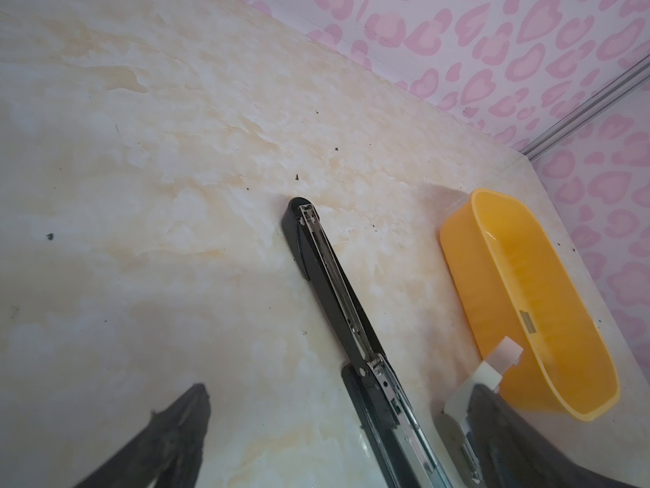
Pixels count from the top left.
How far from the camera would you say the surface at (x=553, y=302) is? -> Along the camera's viewing axis, the surface at (x=553, y=302) is 14.5 in out.
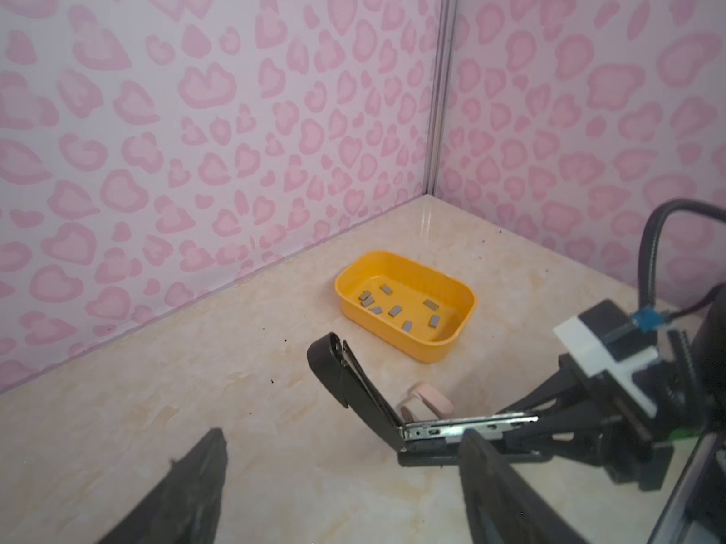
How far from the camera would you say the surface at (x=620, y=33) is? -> Along the camera's viewing axis, the surface at (x=620, y=33) is 22.9 in out.
